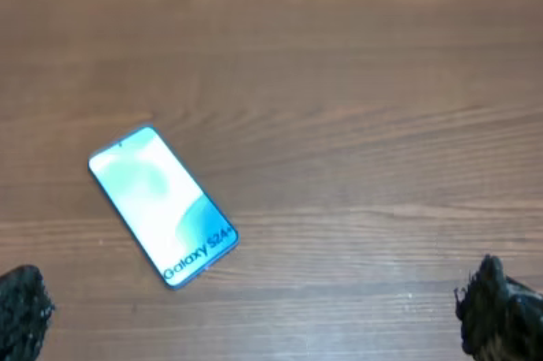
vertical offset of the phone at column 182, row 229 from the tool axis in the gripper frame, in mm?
Down by 178 millimetres
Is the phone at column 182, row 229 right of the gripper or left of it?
Left
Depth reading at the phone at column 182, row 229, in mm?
394 millimetres
